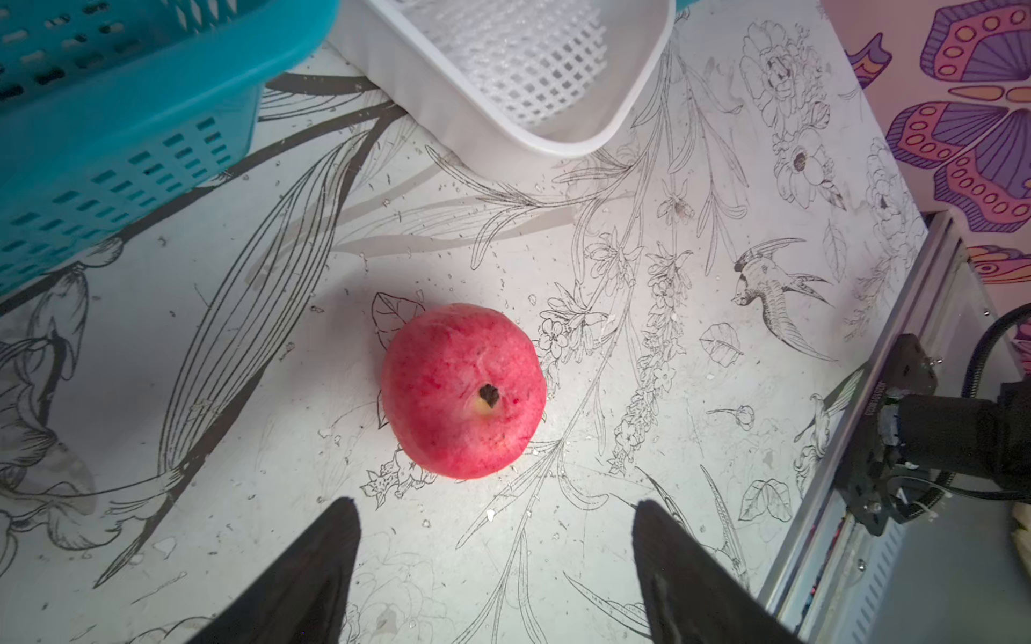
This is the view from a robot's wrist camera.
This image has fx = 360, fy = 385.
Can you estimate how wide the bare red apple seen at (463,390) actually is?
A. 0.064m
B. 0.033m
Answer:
A.
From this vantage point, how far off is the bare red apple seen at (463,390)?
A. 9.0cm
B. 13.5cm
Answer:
B.
